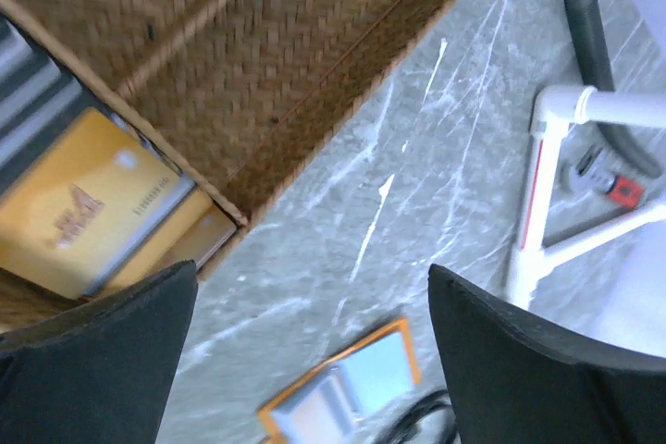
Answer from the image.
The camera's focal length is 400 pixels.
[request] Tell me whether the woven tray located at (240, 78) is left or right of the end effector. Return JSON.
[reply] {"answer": "left"}
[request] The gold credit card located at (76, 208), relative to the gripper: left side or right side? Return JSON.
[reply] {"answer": "left"}
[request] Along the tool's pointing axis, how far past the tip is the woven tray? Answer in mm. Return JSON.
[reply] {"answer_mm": 137}
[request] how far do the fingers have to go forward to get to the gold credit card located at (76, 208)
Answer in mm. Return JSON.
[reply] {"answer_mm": 47}
